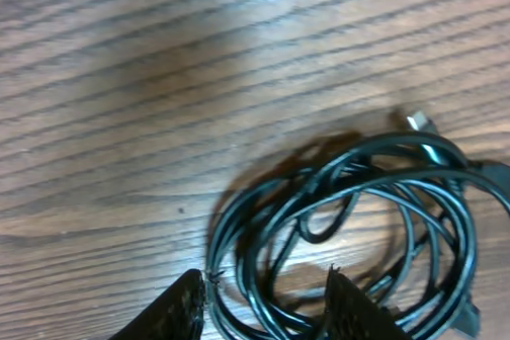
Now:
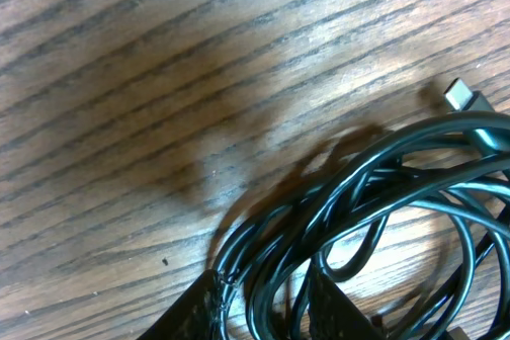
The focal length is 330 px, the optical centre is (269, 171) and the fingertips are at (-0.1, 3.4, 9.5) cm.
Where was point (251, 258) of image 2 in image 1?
[249, 218]
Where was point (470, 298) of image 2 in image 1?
[408, 286]
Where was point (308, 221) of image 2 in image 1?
[298, 189]
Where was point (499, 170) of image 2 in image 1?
[435, 174]
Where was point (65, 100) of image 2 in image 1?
[139, 73]
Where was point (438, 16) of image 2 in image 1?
[408, 64]
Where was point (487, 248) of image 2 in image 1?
[424, 243]
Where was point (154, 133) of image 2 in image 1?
[196, 107]
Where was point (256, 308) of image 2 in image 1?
[245, 262]
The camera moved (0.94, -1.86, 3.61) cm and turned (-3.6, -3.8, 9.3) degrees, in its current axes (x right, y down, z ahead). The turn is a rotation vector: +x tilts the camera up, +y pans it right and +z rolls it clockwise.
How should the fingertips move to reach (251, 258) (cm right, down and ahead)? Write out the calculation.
Match in image 1: (249, 218)
Lens distortion: small
Corrected for the turn = (249, 218) rotated by (3.6, 3.8, -9.3) degrees = (277, 198)
Shift in y = 198 - 258 = -60 px
Pixels from centre = 198 - 171 = 27 px
Depth = (focal length × move down - pixels from centre × move ahead) / shift = (330 × (-1.86) - 27 × 3.61) / (-60) = (-613.8 - 97.47) / (-60) = -711.27 / (-60) = 11.9 cm
Right of the camera = (x - centre x) × depth / focal length = (251 - 269) × 11.9 / 330 = -0.6 cm
Down from the camera = (y - centre y) × depth / focal length = (258 - 171) × 11.9 / 330 = 3.1 cm
Offset = (right, down, depth) - fingertips = (-0.6, 3.1, 11.9) - (-0.1, 3.4, 9.5) = (-0.5, -0.3, 2.4) cm
Between the fingers? no
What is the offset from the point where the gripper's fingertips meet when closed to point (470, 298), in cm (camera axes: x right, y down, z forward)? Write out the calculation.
Match in image 1: (408, 286)
Lens distortion: small
Corrected for the turn = (408, 286) rotated by (3.6, 3.8, -9.3) degrees = (447, 241)
Shift in y = 241 - 298 = -57 px
Pixels from centre = 241 - 171 = 70 px
Depth = (focal length × move down - pixels from centre × move ahead) / shift = (330 × (-1.86) - 70 × 3.61) / (-57) = (-613.8 - 252.7) / (-57) = -866.5 / (-57) = 15.2 cm
Right of the camera ≈ 9.4 cm
Down from the camera ≈ 5.9 cm
Offset = (right, down, depth) - fingertips = (9.4, 5.9, 15.2) - (-0.1, 3.4, 9.5) = (9.5, 2.5, 5.7) cm
Between the fingers? no
